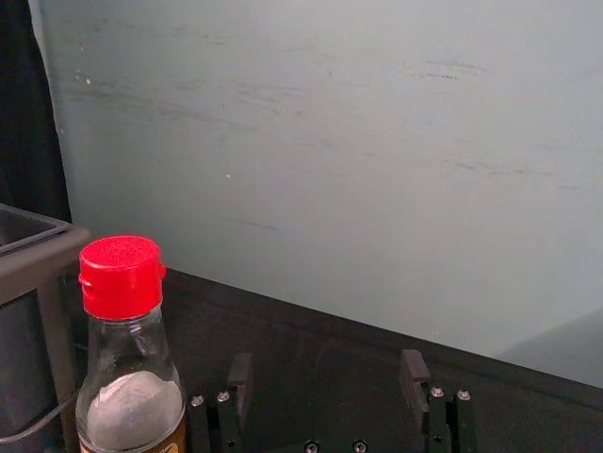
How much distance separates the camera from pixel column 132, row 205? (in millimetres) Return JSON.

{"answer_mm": 828}

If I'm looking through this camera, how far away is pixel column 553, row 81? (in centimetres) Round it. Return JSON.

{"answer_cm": 52}

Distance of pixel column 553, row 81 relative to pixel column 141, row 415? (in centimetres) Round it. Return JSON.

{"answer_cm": 63}

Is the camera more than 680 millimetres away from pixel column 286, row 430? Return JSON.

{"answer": false}

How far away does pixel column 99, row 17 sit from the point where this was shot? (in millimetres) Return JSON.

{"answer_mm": 695}

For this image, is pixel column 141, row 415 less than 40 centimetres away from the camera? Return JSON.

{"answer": true}

